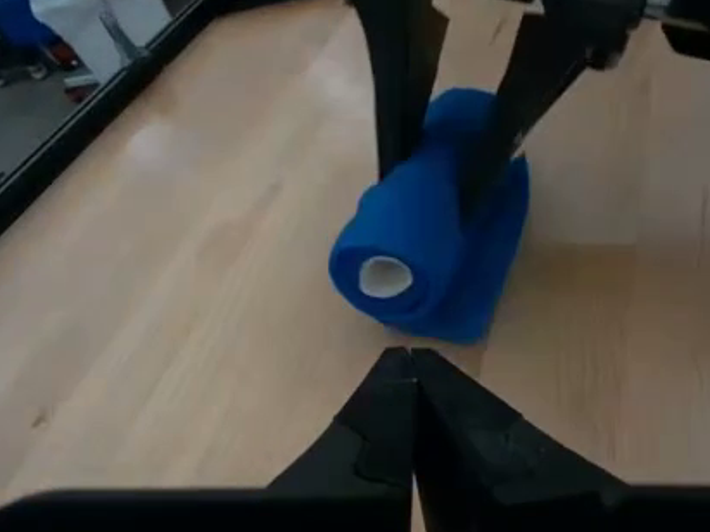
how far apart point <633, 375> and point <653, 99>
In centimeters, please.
Around 14.5 centimeters, point to point.
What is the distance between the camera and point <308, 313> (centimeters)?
Maybe 23.0 centimeters.
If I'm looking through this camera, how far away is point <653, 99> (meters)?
0.249 meters.
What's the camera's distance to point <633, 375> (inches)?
Its depth is about 6.5 inches.
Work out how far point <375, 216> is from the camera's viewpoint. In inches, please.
It's 7.0 inches away.
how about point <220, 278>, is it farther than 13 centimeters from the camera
Yes
